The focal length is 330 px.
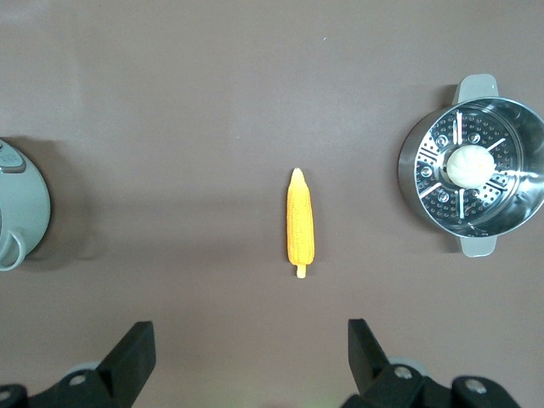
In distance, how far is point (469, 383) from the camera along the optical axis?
3.80 inches

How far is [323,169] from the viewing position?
63.1 cm

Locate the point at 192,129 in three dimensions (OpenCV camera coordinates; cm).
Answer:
(-15.5, -14.4, 62.3)

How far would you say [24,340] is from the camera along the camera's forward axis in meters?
0.694

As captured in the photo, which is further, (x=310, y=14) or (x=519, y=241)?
(x=519, y=241)

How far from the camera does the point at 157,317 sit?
2.233ft

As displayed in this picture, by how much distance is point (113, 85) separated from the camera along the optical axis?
0.613 metres

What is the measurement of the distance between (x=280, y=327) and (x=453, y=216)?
41.3 cm

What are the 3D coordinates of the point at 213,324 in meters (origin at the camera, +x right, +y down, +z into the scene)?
(-0.125, 0.247, 0.681)

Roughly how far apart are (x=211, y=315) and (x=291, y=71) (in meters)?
0.507

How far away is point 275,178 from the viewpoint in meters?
0.636

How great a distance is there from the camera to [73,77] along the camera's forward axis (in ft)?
2.007

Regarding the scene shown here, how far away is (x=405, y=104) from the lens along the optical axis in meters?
0.609

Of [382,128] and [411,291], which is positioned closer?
[382,128]

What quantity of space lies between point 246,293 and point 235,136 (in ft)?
1.032

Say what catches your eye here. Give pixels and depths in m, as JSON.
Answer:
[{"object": "corn", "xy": [298, 229], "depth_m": 0.609}]

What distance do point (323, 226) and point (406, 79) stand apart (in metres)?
0.314
